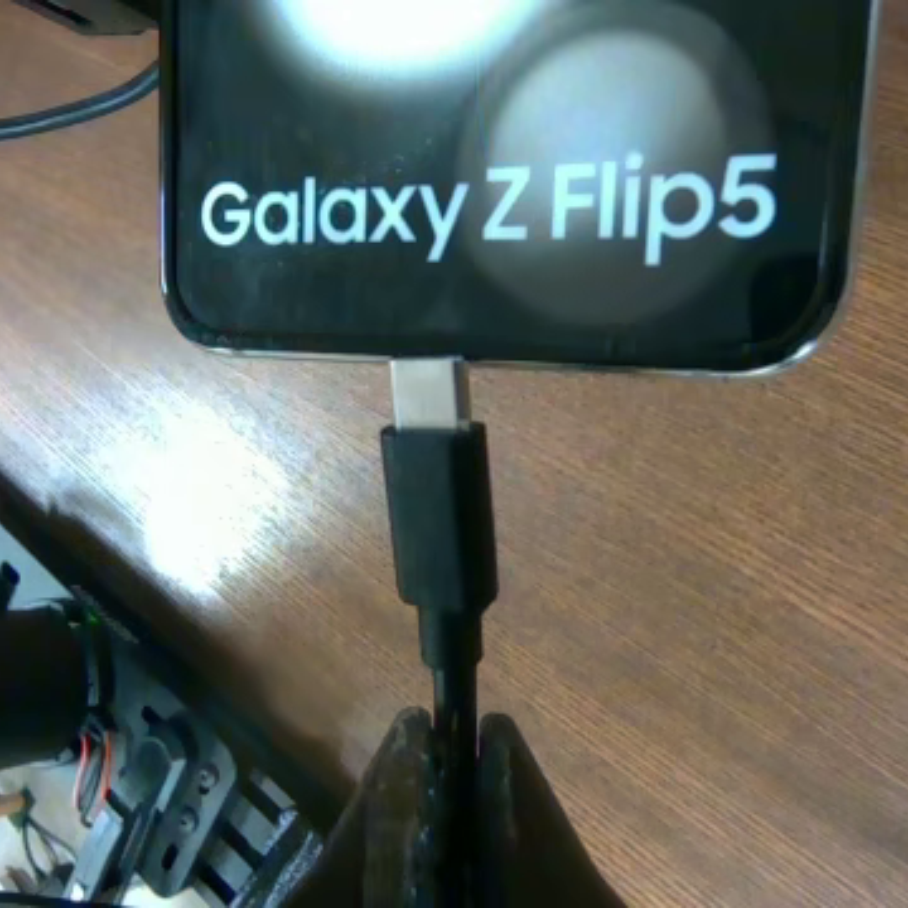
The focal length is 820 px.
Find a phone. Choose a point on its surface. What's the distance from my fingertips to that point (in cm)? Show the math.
Where the fingertips would meet: pixel (465, 752), depth ~ 9.5 cm
Phone: pixel (510, 180), depth ~ 7.5 cm
Ahead = object depth - fingertip depth = 7.5 - 9.5 = -2.0 cm
Right of the fingertips ~ 0.4 cm
Down from the fingertips ~ -6.0 cm
Straight-line distance = sqrt(ahead**2 + right**2 + down**2) = sqrt((-2.0)**2 + 0.4**2 + (-6.0)**2) = 6.3 cm
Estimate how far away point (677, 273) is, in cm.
7.0
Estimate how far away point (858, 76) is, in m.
0.064
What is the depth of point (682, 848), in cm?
25.6
